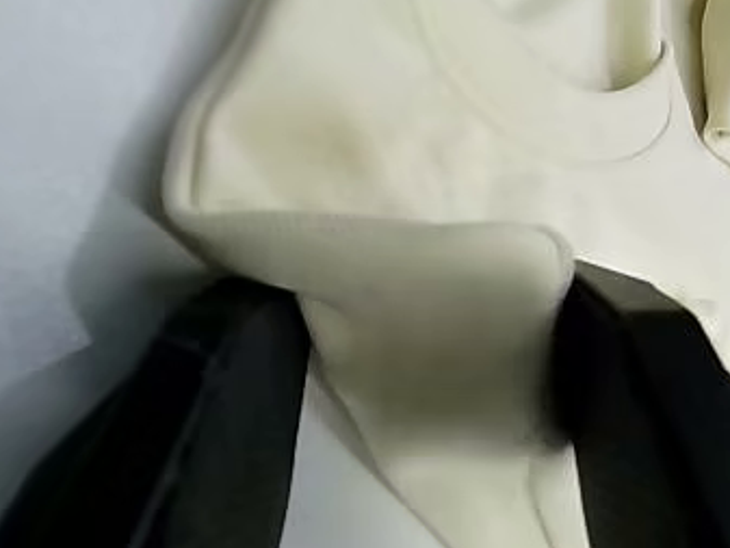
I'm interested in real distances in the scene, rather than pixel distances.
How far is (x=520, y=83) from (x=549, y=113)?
0.039 ft

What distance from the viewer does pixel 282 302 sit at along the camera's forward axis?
78 millimetres

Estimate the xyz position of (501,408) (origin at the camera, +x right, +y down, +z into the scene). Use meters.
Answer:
(0.018, 0.018, 0.088)

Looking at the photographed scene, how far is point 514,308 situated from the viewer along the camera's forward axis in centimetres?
7.9

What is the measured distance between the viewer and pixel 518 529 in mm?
100

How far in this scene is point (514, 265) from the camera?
7.7cm

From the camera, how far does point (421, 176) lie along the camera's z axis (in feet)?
0.350

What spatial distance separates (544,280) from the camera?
0.252 ft

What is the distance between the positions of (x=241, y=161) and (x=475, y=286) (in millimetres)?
34

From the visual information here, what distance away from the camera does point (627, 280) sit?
7.6 centimetres

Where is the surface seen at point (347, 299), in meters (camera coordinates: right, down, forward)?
(-0.002, 0.003, 0.081)

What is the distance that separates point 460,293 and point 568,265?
0.014m

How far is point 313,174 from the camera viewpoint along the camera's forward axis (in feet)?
0.298

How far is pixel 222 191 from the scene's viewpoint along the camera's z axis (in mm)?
83

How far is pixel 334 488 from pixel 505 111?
7.9 cm

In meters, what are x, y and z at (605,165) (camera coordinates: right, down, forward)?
(0.061, -0.027, 0.159)
